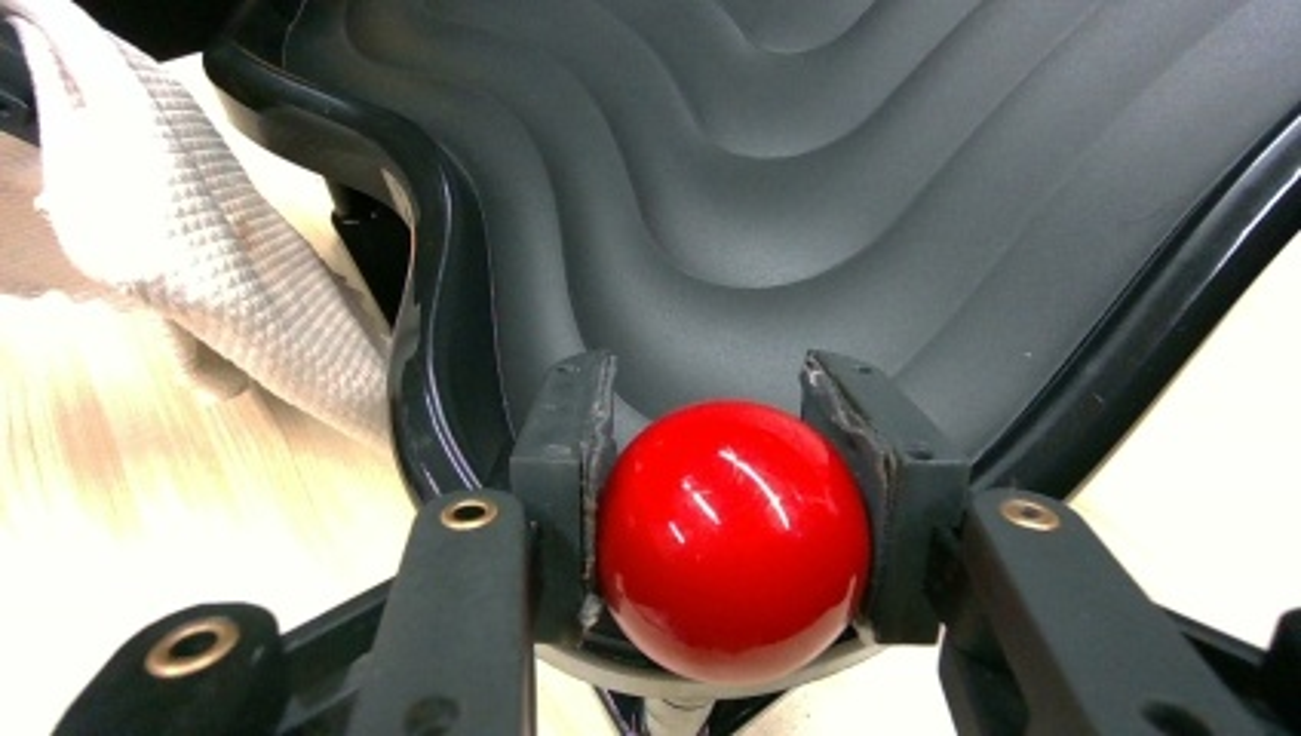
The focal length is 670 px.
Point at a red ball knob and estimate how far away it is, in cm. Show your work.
Position in the image: (734, 532)
Edge pixels: (733, 403), (733, 682)
Size in pixels = 682 - 403 = 279 px
Real size ≈ 3.2 cm
Distance from the camera = focal length × real size / size in pixels = 670 × 3.2 / 279 = 7.7 cm
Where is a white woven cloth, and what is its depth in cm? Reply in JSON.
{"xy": [173, 237], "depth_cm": 14.1}
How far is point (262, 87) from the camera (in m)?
0.187
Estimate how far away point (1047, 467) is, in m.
0.102
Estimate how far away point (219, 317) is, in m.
0.148
